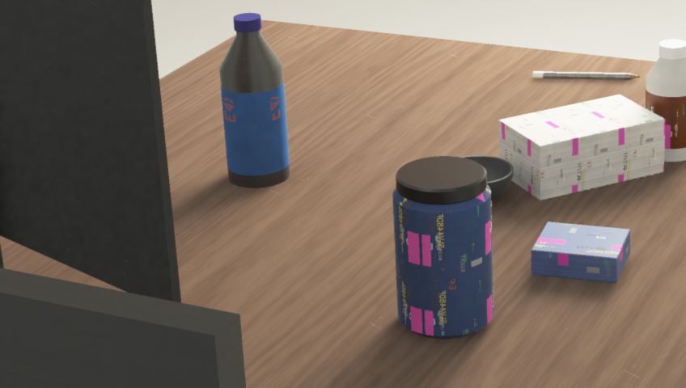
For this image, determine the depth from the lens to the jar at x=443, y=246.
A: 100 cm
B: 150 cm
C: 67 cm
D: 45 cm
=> B
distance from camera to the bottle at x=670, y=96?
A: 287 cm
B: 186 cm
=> B
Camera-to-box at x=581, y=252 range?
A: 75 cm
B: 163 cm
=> B
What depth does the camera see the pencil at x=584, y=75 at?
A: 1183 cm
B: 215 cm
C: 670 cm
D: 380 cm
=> B
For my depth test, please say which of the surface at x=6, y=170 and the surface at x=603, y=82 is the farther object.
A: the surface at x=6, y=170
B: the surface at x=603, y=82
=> B
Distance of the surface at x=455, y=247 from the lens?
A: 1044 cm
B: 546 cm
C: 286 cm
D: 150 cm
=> D
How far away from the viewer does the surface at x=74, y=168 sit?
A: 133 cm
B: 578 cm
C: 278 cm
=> A
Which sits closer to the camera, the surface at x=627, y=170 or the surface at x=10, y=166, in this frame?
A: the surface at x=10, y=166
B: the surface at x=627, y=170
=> A
